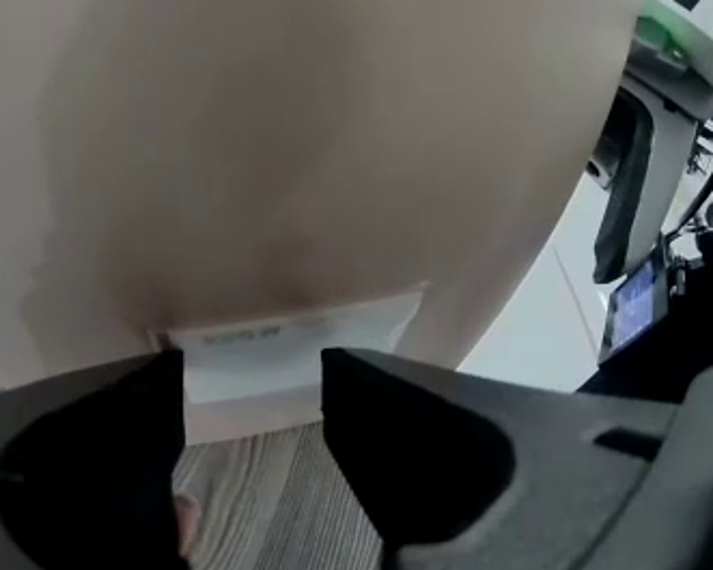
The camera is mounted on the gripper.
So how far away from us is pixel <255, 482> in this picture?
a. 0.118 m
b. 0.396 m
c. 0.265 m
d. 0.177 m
d
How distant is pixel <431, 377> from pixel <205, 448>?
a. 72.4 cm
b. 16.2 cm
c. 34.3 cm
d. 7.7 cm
b
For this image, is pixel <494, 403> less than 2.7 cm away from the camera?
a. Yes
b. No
b
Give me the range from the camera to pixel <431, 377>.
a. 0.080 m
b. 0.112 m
a
